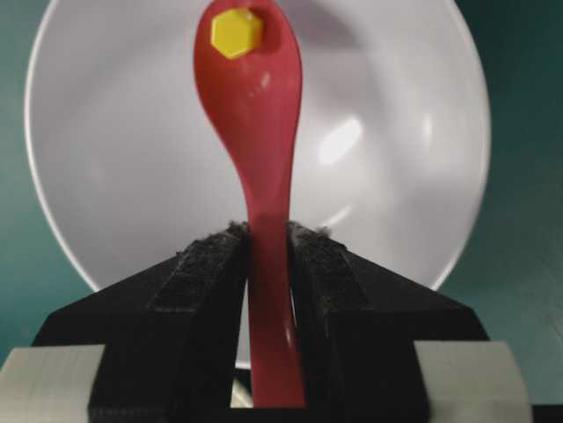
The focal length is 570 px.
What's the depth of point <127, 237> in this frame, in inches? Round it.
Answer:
10 in.
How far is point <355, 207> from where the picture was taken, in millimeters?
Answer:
249 mm.
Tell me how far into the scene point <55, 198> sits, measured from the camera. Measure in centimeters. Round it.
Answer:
23 cm.
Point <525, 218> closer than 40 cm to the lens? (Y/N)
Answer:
Y.
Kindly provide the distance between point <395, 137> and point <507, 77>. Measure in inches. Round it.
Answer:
2 in.
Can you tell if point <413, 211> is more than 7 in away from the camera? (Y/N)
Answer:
Y.
